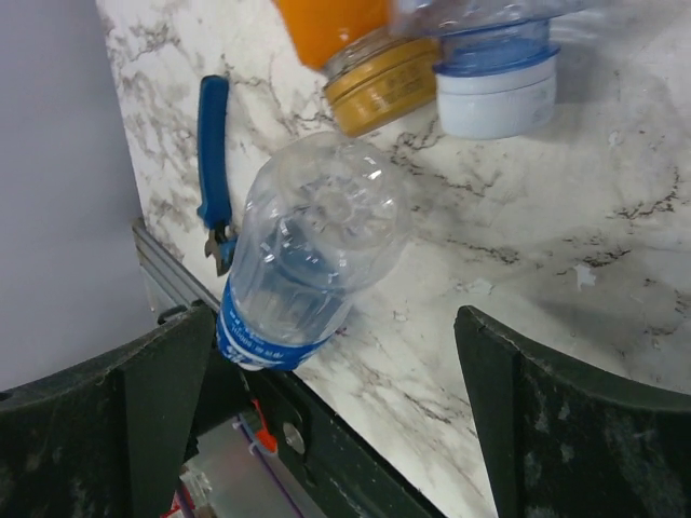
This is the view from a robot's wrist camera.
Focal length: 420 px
<question>Distance from camera: which is greater, the spot at pixel (378, 321) or the spot at pixel (193, 434)? Reply in plain English.</question>
<answer>I think the spot at pixel (193, 434).</answer>
<question>distance from camera to the spot at pixel (29, 407) (centimetres)? Reply in plain English.</question>
<answer>The camera is 6.9 cm from the spot at pixel (29, 407).</answer>
<question>What's the z-distance of the spot at pixel (302, 441) from the camera (centimetres)? Reply in plain English.</question>
<answer>It's about 34.5 cm away.</answer>
<question>Is the spot at pixel (129, 315) more than 30 cm from where the picture was taken?</question>
<answer>yes</answer>
<question>Nearer to camera: the spot at pixel (408, 386), or the spot at pixel (173, 367)? Reply in plain English.</question>
<answer>The closer one is the spot at pixel (173, 367).</answer>
